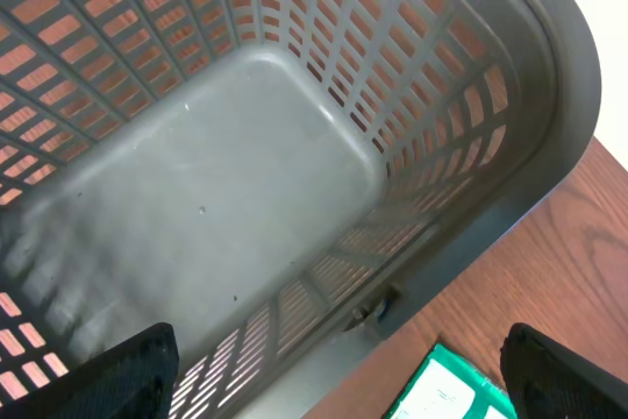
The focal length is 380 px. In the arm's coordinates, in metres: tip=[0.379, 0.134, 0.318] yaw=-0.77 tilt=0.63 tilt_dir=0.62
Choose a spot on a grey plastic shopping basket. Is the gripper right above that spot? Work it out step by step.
Grey plastic shopping basket: pixel (522, 116)
Where the gripper would land: (298, 289)
Error right in the picture ~ 0.119 m
Error up in the picture ~ 0.107 m
Picture right, in the arm's axes = (cos(yaw), sin(yaw)) = (cos(-0.77), sin(-0.77)) = (0.718, -0.696)
Picture up, in the arm's axes = (-sin(yaw), cos(yaw)) = (0.696, 0.718)
Move = error right * picture right + error up * picture up = 0.119 * (0.718, -0.696) + 0.107 * (0.696, 0.718) = (0.160, -0.006) m
Goal = tip + move = (0.379, 0.134) + (0.160, -0.006) = (0.539, 0.128) m
Length of the move = sqrt(0.160**2 + (-0.006)**2) = 0.160 m
Lined up (within 0.02 m)? 0.160 >= 0.02, so no
